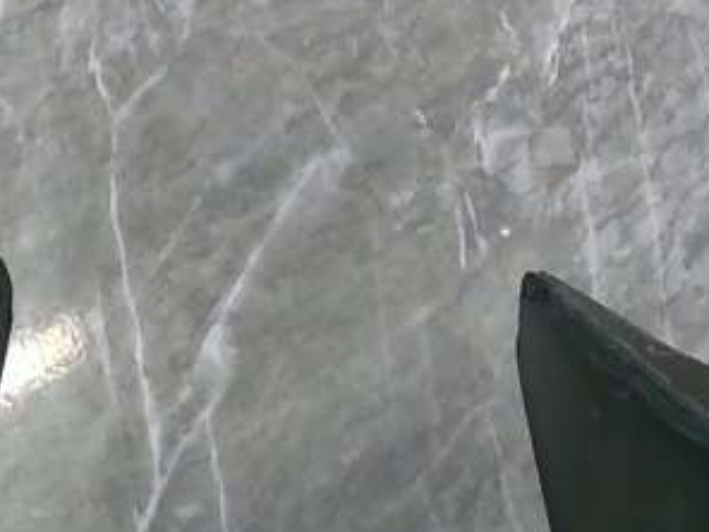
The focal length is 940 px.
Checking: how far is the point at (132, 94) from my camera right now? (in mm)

348 mm

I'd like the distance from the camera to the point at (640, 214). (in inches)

15.2 in

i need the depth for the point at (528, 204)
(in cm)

37.5 cm

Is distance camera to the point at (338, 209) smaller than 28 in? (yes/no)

Yes

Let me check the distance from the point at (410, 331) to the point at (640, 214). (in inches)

4.3 in

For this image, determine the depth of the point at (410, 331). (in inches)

14.0 in

